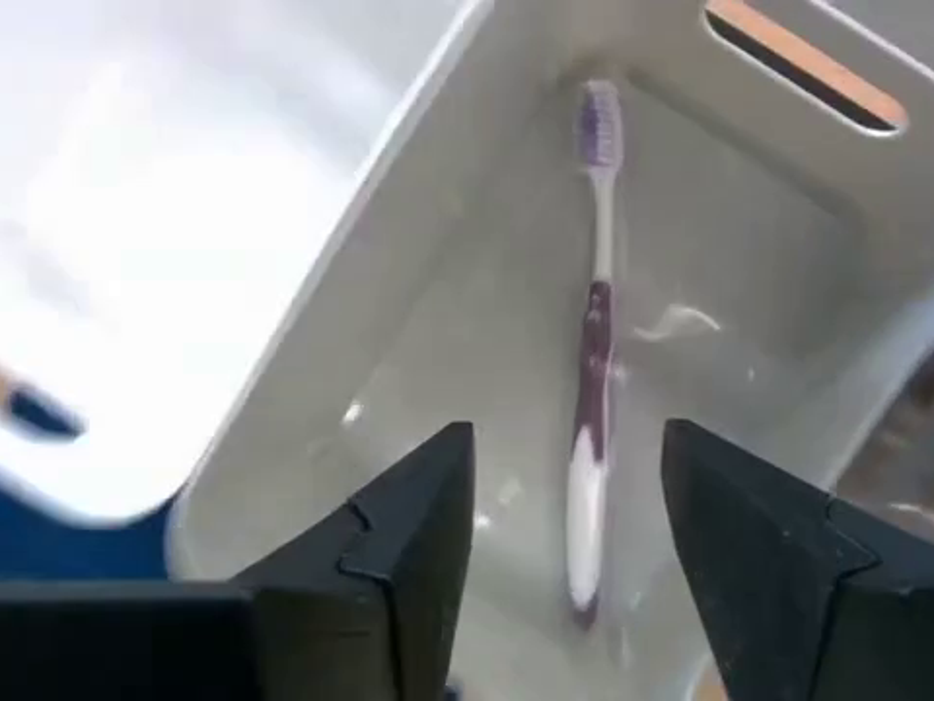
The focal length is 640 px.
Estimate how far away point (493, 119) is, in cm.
18.0
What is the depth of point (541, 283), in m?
0.220
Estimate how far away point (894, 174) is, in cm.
17.3
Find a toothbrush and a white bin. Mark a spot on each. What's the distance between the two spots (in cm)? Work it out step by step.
Toothbrush: pixel (600, 139), depth ≈ 20.6 cm
White bin: pixel (826, 240), depth ≈ 21.2 cm
Offset in the image plane ≈ 8.3 cm
Depth offset = 21.2 - 20.6 = 0.6 cm
Total distance = √(offset in the image plane² + depth offset²) = √(8.3² + 0.6²) = 8.3 cm
